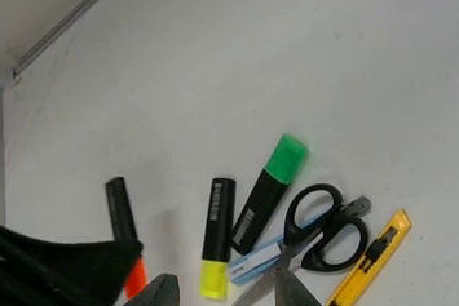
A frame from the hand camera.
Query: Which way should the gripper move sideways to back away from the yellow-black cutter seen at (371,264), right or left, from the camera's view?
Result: left
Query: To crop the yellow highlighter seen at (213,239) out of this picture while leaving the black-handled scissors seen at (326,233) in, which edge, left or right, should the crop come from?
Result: left
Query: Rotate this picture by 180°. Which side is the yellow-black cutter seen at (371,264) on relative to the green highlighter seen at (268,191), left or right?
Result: left
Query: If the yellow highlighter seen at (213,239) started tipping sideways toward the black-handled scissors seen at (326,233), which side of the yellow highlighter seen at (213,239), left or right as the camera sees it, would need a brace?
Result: right
